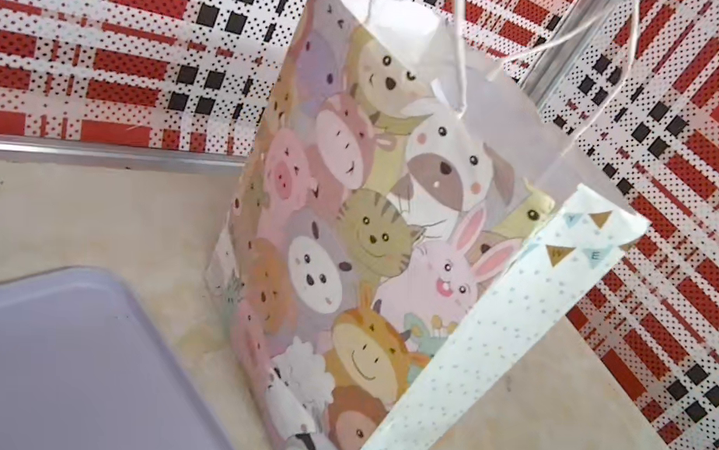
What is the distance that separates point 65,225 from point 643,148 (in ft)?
2.251

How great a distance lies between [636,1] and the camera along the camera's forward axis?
54.2cm

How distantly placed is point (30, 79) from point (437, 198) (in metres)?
0.428

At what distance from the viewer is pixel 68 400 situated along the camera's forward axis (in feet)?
1.141

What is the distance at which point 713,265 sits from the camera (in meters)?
0.634

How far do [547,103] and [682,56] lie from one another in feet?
0.647

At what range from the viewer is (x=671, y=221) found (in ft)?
2.201

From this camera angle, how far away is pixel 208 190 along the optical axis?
1.827 ft

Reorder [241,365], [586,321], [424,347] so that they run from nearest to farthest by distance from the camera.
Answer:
[424,347] → [241,365] → [586,321]

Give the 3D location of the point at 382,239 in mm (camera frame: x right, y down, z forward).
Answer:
(14, 7, 288)

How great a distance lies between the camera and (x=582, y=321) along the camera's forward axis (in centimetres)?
76.8

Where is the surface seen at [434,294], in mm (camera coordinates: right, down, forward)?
(41, 34, 276)

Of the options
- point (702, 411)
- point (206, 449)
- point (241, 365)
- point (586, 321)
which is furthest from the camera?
point (586, 321)

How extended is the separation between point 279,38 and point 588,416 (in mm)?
526

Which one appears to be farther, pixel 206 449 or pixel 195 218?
pixel 195 218

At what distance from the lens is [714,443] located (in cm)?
63.6

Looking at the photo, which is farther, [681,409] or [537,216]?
[681,409]

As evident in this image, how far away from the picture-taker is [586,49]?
0.759 meters

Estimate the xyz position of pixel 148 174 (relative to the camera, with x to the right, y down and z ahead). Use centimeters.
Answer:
(-20.5, -4.6, 52.9)

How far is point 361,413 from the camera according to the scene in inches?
12.67

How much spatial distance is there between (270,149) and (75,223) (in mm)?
199

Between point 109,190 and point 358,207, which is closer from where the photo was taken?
point 358,207
